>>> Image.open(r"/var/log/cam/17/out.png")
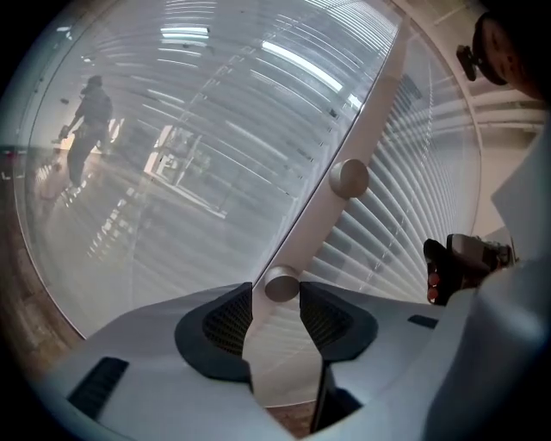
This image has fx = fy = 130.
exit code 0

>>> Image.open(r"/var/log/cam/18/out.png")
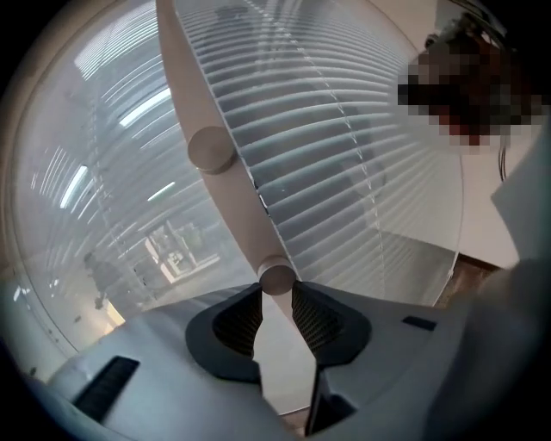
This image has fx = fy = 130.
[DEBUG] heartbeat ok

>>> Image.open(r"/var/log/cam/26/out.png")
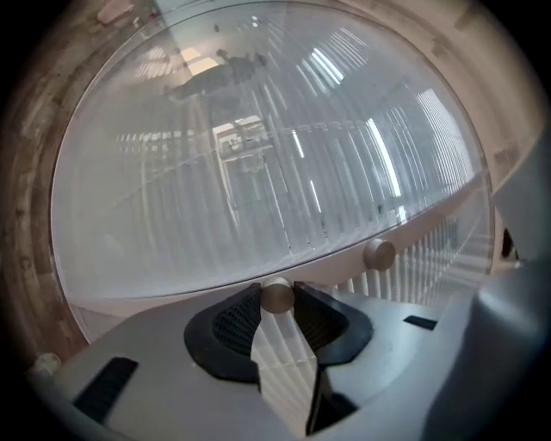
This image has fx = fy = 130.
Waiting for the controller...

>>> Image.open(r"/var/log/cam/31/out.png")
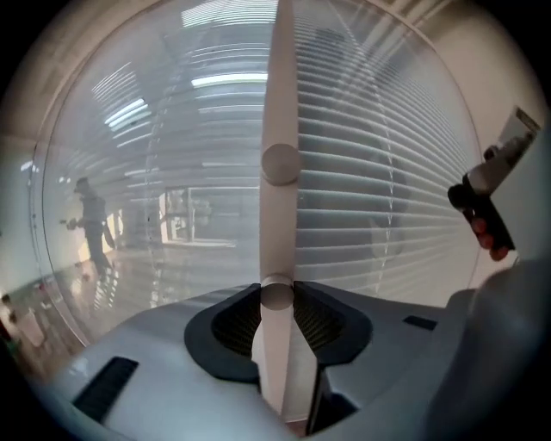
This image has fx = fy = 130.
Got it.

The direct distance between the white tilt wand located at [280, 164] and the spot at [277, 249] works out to 6.7 cm.
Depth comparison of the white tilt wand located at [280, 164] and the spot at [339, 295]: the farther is the white tilt wand located at [280, 164].
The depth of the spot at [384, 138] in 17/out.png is 12.3 cm.
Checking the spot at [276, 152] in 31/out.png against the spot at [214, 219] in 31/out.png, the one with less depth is the spot at [276, 152] in 31/out.png.
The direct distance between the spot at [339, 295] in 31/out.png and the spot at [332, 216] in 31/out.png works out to 8.6 cm.
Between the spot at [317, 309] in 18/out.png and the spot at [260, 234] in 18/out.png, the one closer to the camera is the spot at [317, 309] in 18/out.png.
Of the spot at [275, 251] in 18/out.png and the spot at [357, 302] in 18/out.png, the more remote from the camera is the spot at [275, 251] in 18/out.png.
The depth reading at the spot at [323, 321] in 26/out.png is 6.5 cm.
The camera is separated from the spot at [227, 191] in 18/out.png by 9.6 cm.
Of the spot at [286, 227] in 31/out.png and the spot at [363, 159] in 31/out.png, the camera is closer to the spot at [286, 227] in 31/out.png.
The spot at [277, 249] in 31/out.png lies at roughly 10.5 cm from the camera.
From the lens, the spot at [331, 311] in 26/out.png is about 6.2 cm away.
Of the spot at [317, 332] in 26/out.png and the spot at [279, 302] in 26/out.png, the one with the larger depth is the spot at [279, 302] in 26/out.png.
